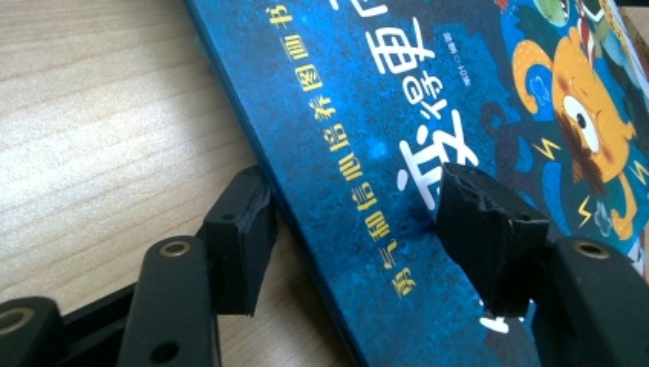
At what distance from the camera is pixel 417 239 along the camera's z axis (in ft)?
0.333

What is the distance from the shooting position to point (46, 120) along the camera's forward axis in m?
0.087

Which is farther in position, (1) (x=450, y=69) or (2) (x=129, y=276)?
(1) (x=450, y=69)

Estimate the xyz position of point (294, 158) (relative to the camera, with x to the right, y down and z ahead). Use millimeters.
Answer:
(-8, -7, 88)

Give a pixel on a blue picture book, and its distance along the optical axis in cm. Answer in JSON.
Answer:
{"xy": [366, 153], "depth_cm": 9.8}

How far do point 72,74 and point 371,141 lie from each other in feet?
0.282

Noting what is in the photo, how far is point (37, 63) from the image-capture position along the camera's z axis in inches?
3.47

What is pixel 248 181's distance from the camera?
3.38 inches

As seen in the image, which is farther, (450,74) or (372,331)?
(450,74)

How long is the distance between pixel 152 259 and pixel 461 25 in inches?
5.79

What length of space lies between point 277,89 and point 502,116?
0.357ft

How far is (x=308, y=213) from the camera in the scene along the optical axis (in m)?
0.087

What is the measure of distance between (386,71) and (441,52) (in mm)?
36

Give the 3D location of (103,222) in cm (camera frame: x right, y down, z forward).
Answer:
(-5.9, 1.0, 8.9)

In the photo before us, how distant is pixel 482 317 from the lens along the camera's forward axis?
110 mm

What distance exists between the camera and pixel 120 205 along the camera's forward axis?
0.091 m

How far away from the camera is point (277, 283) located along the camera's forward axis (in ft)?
0.355

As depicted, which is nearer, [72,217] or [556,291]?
[556,291]
